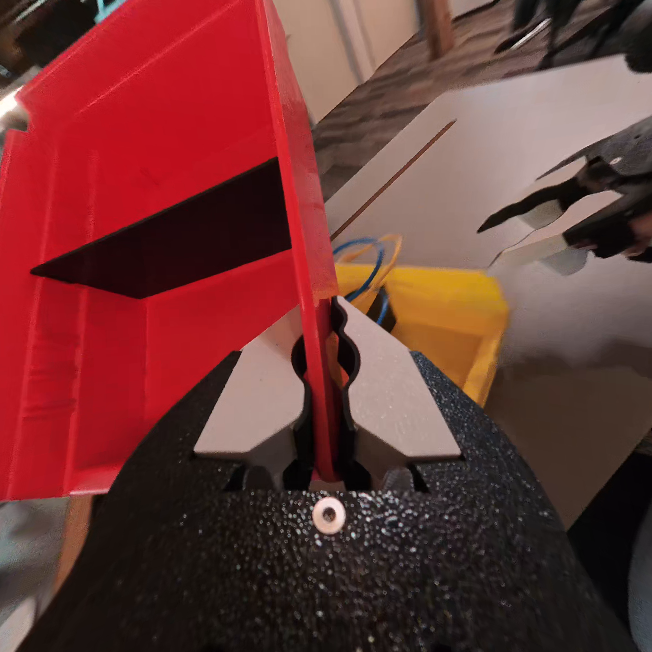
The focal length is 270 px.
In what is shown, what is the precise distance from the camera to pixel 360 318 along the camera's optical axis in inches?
4.45

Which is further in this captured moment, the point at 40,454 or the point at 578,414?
the point at 578,414

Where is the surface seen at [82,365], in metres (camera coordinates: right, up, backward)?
(-0.179, -0.029, -0.201)

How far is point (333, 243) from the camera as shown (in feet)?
2.123

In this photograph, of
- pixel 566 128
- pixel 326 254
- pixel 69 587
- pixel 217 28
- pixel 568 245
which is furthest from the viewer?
pixel 566 128

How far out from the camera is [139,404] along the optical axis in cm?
22.5

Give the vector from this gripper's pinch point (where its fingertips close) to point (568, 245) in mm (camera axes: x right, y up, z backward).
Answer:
(199, 51, -72)

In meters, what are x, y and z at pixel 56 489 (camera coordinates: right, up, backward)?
(-0.170, -0.103, -0.173)

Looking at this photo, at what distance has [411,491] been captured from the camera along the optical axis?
0.184 ft

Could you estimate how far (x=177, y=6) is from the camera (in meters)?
0.176

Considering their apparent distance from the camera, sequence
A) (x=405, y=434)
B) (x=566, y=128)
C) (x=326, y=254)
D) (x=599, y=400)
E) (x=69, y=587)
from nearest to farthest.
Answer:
(x=69, y=587) < (x=405, y=434) < (x=326, y=254) < (x=599, y=400) < (x=566, y=128)

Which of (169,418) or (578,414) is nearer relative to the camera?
(169,418)

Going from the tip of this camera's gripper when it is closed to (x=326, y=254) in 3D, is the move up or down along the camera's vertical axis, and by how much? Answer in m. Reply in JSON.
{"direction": "up", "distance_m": 0.025}

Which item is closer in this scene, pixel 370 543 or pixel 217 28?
pixel 370 543

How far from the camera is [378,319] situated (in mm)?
382

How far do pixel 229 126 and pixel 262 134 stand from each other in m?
0.029

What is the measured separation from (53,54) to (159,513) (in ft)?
5.697

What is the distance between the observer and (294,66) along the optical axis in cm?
339.7

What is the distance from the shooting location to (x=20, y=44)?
0.950 meters

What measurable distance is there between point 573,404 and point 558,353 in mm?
58

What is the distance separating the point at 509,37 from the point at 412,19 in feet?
7.798

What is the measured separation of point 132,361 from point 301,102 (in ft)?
0.756

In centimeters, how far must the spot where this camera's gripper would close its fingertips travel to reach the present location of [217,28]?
20.2

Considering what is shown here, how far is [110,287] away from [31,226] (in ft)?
0.195

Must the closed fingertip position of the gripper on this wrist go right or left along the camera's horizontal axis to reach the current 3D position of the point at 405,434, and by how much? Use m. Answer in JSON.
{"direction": "right", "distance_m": 0.020}

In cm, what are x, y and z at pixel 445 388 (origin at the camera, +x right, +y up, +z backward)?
(3.5, -1.9, -8.1)

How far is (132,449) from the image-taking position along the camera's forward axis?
0.703ft
